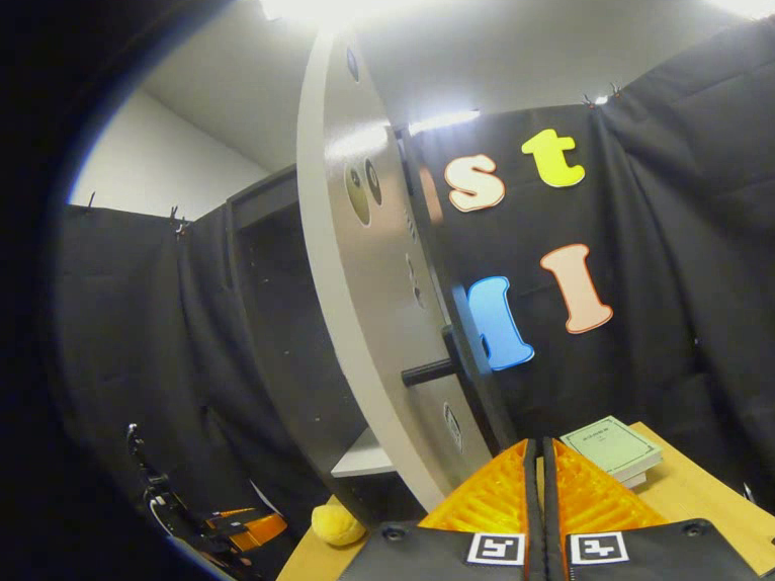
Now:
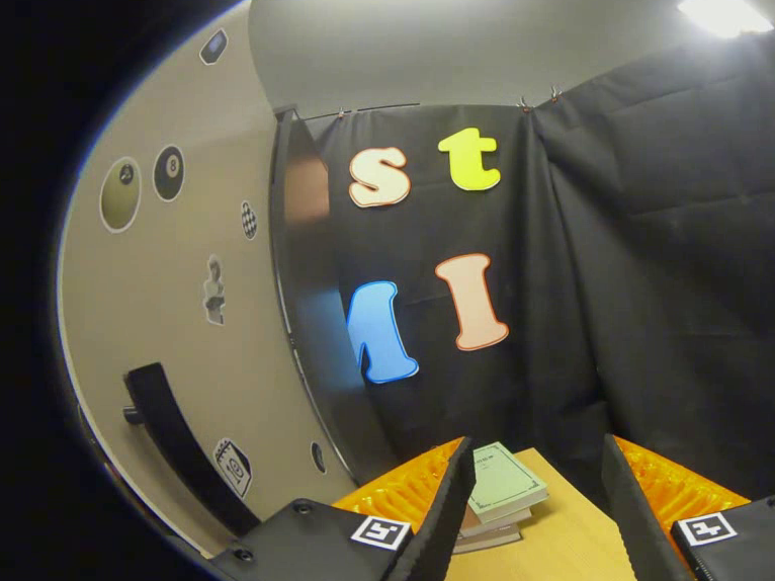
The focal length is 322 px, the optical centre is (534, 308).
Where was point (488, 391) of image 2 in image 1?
[597, 370]
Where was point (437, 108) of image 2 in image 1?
[511, 114]
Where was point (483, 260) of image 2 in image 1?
[582, 249]
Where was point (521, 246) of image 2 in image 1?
[614, 234]
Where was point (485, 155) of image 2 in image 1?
[566, 153]
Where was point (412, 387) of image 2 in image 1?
[529, 371]
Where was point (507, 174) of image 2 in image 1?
[590, 169]
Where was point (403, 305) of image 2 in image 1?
[515, 296]
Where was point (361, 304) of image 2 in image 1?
[477, 299]
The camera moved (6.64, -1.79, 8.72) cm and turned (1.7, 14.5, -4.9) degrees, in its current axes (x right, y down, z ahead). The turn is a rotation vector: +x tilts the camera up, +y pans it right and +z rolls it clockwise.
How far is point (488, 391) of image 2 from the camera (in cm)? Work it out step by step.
In image 1: (597, 370)
Lens distortion: too large to triangulate
Depth ≈ 91.9 cm
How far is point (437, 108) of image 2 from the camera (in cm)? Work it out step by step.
In image 1: (511, 114)
Lens distortion: too large to triangulate
Depth ≈ 92.2 cm
